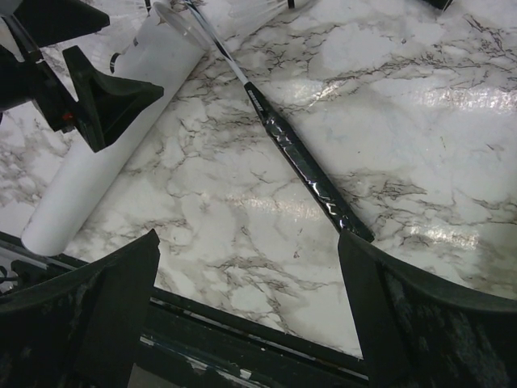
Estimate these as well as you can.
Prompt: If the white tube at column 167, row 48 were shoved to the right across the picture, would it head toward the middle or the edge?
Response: the middle

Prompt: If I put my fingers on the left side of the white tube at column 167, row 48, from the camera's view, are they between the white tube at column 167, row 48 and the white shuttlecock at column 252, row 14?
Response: no

